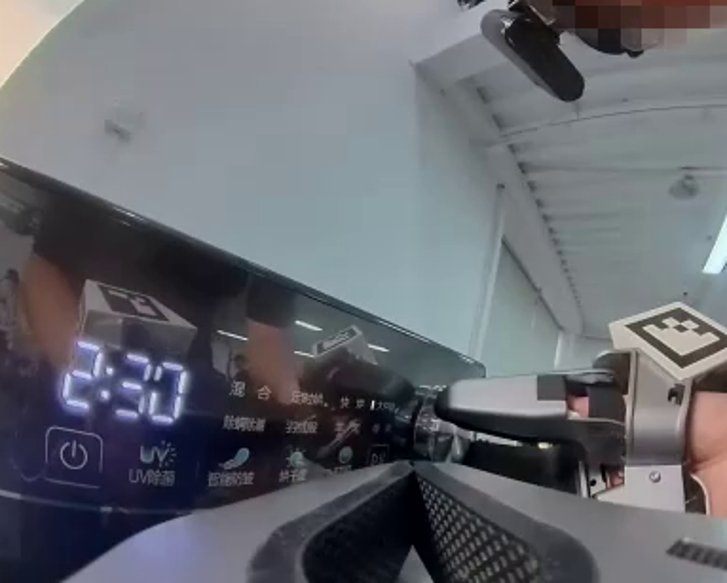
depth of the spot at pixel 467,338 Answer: 178.8 cm
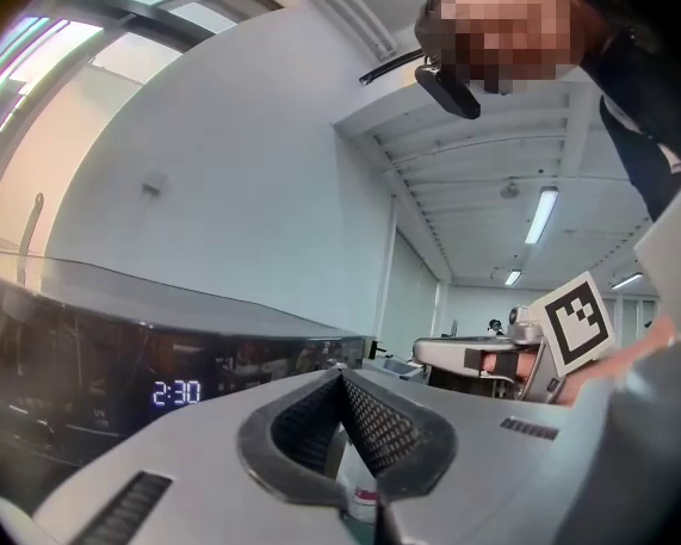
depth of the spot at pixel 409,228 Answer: 283.8 cm
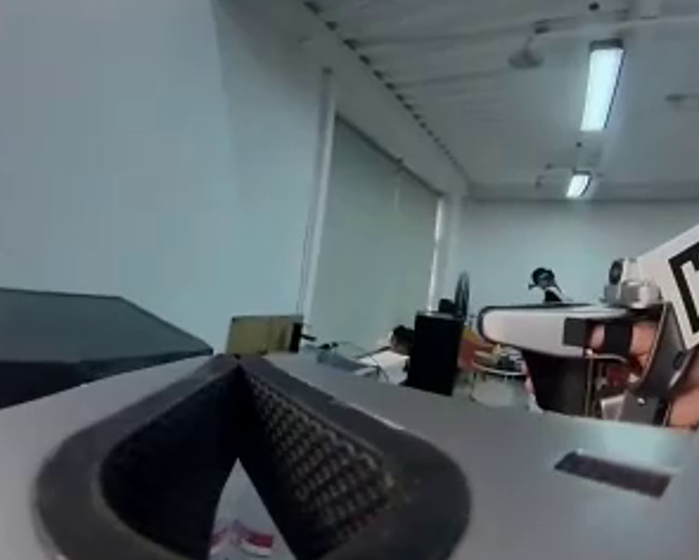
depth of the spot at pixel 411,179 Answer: 464.5 cm
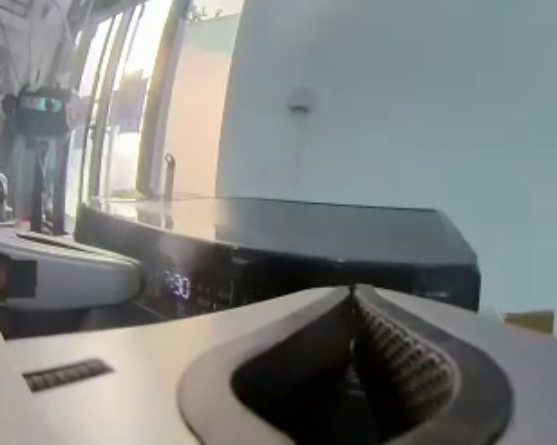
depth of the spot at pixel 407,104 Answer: 84.9 cm
